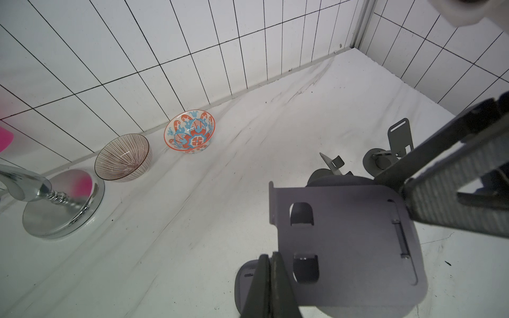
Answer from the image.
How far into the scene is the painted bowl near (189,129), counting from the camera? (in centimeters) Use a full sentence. In this image, the depth of the painted bowl near (189,129) is roughly 47.7 centimeters.
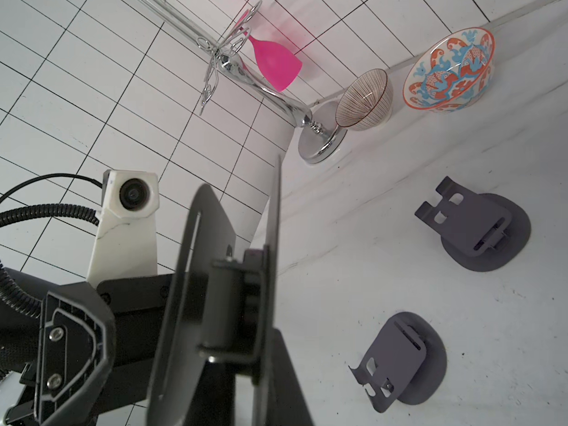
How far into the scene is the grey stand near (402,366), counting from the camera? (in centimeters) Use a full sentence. In this image, the depth of the grey stand near (402,366) is roughly 33.0 centimeters.
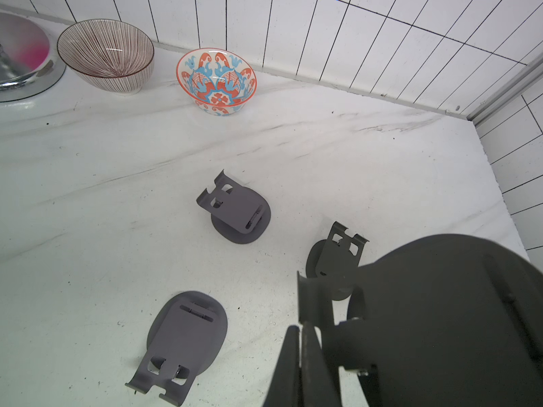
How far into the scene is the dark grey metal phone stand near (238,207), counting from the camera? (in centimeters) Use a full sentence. In this image, the depth of the dark grey metal phone stand near (238,207) is roughly 32.3 centimeters.
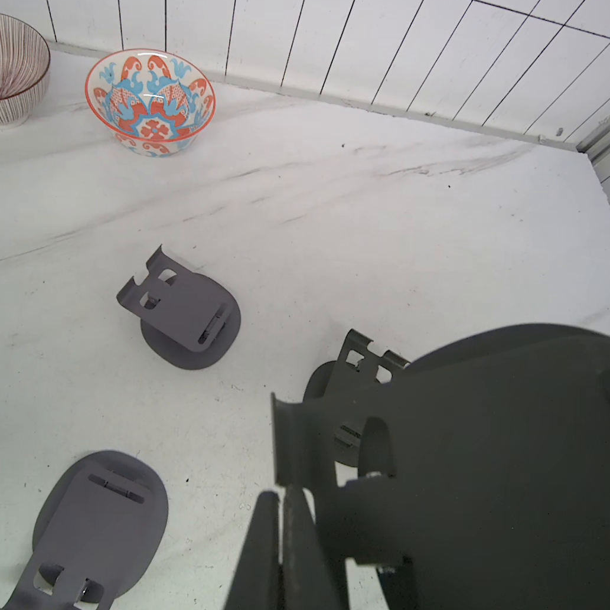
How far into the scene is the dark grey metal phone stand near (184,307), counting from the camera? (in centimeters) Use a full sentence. In this image, the depth of the dark grey metal phone stand near (184,307) is roughly 33.5 centimeters.
